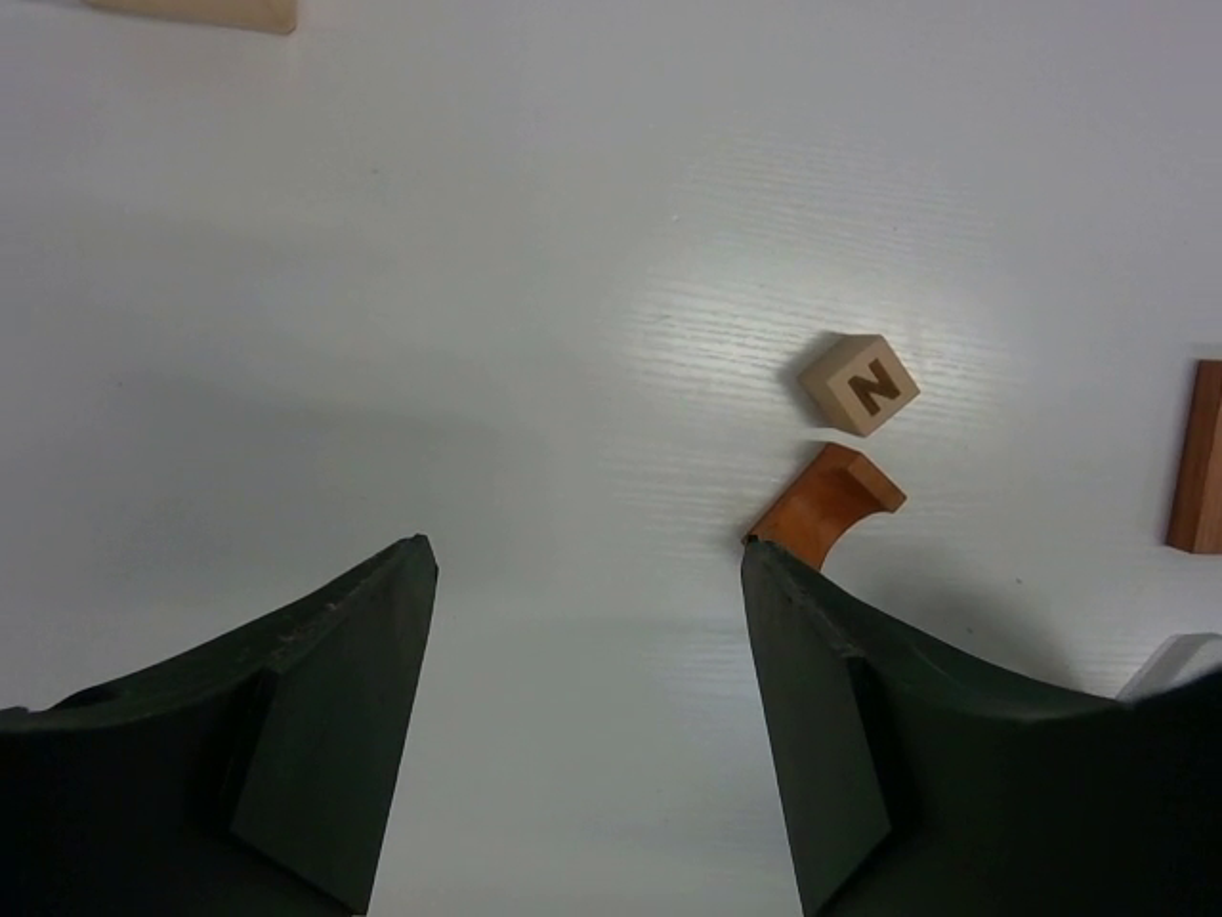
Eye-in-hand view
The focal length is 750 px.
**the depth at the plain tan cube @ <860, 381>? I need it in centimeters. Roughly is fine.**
29

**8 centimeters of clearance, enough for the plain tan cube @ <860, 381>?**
Yes.

